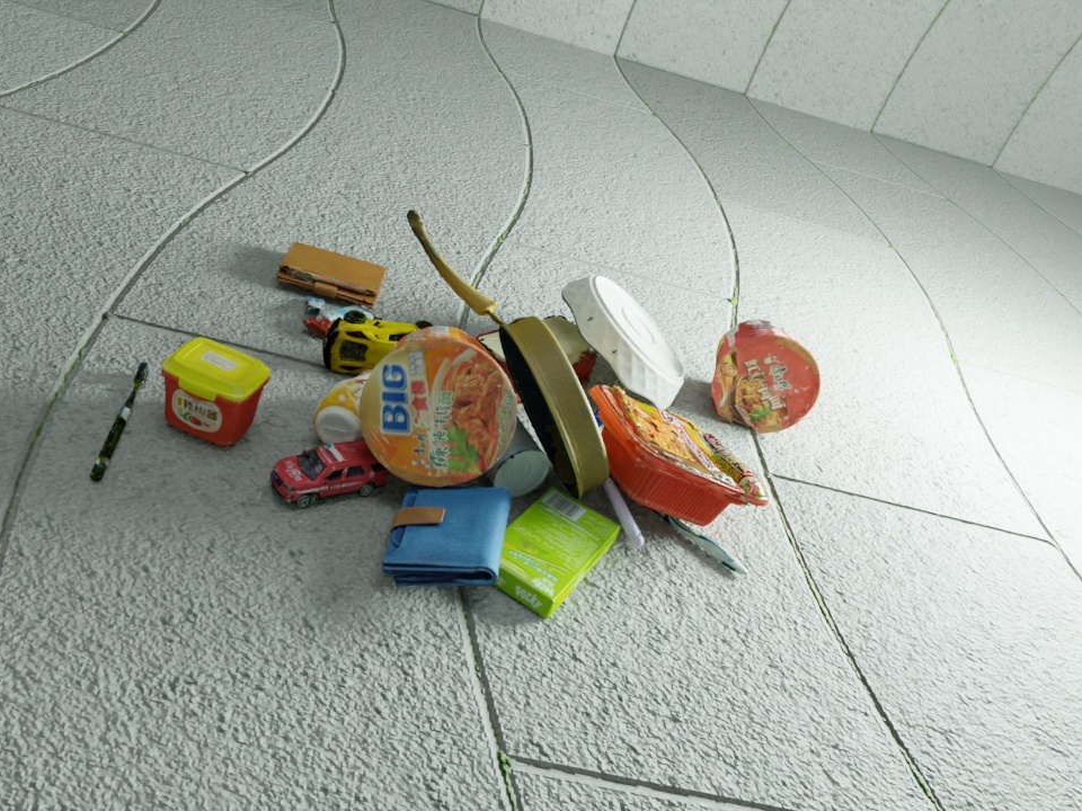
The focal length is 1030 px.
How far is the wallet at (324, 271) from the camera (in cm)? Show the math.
Endpoints: (281, 261), (380, 290)
True span ≈ 13.5 cm
Span in the image = √((380 - 281)² + (290 - 261)²) = 103 px
Depth = focal length × true span / span in the image = 1030 × 13.5 / 103 = 135.0 cm
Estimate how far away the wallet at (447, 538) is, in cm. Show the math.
Endpoints: (389, 536), (505, 536)
True span ≈ 10.7 cm
Span in the image = 505 - 389 = 116 px
Depth = focal length × true span / span in the image = 1030 × 10.7 / 116 = 95.0 cm
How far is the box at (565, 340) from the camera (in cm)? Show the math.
Endpoints: (478, 335), (595, 362)
True span ≈ 14.9 cm
Span in the image = √((595 - 478)² + (362 - 335)²) = 120 px
Depth = focal length × true span / span in the image = 1030 × 14.9 / 120 = 127.9 cm
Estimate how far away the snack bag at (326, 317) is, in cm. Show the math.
Endpoints: (305, 331), (361, 307)
True span ≈ 7.5 cm
Span in the image = √((361 - 305)² + (331 - 307)²) = 61 px
Depth = focal length × true span / span in the image = 1030 × 7.5 / 61 = 126.6 cm
